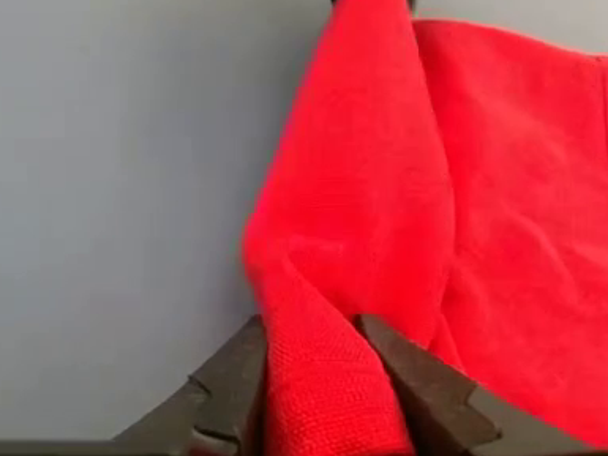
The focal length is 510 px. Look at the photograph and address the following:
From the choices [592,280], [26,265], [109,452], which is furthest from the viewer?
[592,280]

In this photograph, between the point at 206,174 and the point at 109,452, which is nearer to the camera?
the point at 109,452

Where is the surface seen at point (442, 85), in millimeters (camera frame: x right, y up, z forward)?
(52, 53, 201)

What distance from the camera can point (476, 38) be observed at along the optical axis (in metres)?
0.216

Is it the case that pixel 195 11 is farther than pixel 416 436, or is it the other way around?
pixel 195 11

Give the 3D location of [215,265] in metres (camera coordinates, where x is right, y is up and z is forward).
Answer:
(-0.022, -0.009, 0.125)

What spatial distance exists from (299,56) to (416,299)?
0.328 feet

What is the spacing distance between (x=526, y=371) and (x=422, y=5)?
16.5cm

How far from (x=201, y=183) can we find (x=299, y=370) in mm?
72

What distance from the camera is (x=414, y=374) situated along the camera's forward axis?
0.079 metres

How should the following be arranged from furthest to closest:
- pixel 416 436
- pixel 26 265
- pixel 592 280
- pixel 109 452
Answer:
pixel 592 280, pixel 26 265, pixel 416 436, pixel 109 452

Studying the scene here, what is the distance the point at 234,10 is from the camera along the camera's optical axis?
0.643ft

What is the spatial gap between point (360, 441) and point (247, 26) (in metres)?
0.160

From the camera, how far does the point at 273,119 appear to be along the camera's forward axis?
16.3cm

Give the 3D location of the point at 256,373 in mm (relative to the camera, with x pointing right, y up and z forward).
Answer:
(-7, -22, 77)

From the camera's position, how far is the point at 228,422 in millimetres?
61

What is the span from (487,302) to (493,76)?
0.330ft

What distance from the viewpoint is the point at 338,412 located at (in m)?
0.076

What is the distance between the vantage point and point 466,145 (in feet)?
0.597

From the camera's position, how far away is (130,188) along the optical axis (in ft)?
0.435

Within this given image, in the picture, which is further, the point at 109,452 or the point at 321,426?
the point at 321,426

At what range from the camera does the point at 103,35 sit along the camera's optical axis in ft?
0.553
